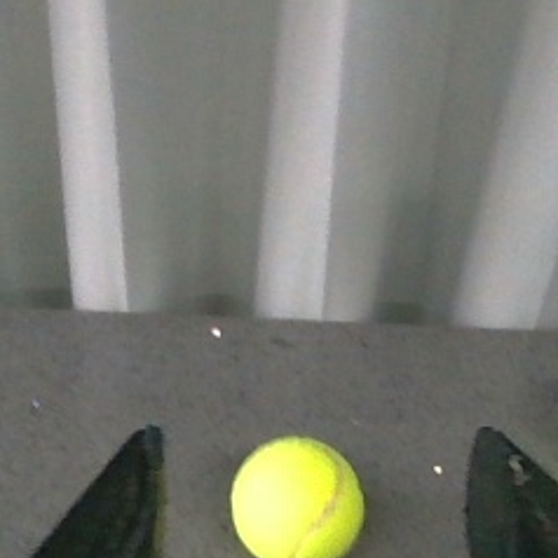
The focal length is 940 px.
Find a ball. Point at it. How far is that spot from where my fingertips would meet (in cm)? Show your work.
Where the fingertips would meet: pixel (301, 466), depth ≈ 10.2 cm
Ball: pixel (296, 495), depth ≈ 45.7 cm
Forward = object depth - fingertip depth = 45.7 - 10.2 = 35.5 cm
Right of the fingertips ≈ 2.9 cm
Down from the fingertips ≈ 8.9 cm
Straight-line distance = √(forward² + right² + down²) = √(35.5² + 2.9² + 8.9²) = 36.7 cm
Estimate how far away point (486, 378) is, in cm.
63.0
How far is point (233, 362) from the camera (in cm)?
63.3
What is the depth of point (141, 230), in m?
0.627
